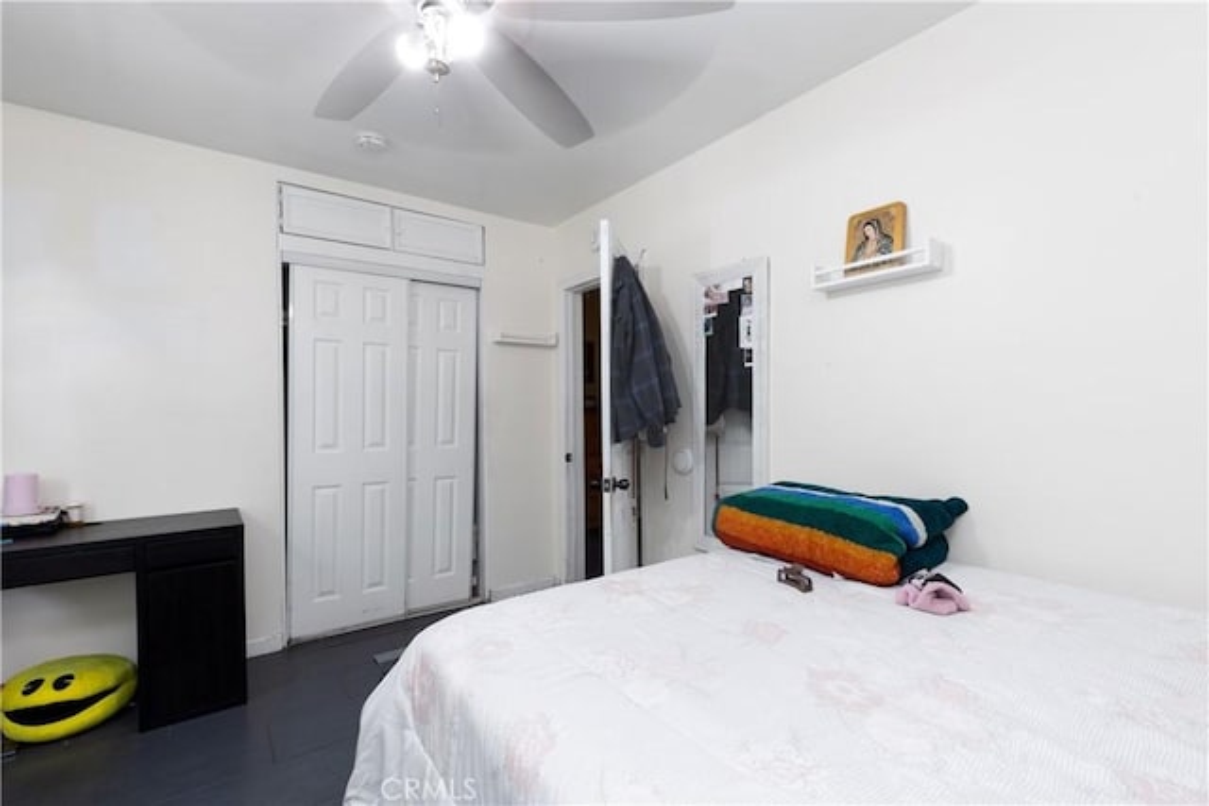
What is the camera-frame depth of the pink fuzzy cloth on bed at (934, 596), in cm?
128.0
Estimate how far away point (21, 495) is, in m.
2.12
